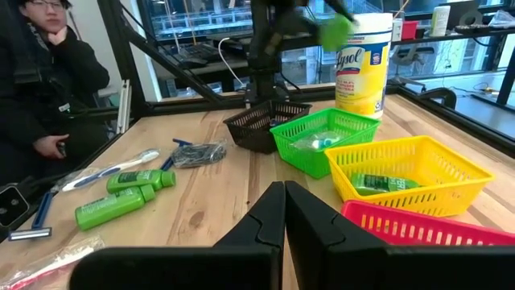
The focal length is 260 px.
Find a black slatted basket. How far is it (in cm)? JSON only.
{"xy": [274, 113], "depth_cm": 61.8}
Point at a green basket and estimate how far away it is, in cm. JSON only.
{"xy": [349, 124], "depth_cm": 48.2}
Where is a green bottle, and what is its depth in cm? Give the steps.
Pixel: (122, 202)
Edges: (110, 195), (119, 216)
Size in the image = √((119 - 110)² + (216 - 195)²) = 23 px
Actual size ≈ 3.2 cm
Depth = focal length · actual size / size in the image = 260 · 3.2 / 23 = 36.2 cm
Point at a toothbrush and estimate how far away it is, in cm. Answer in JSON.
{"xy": [147, 155], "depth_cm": 50.0}
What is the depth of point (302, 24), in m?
0.318
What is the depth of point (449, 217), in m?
0.305
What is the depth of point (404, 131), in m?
0.518
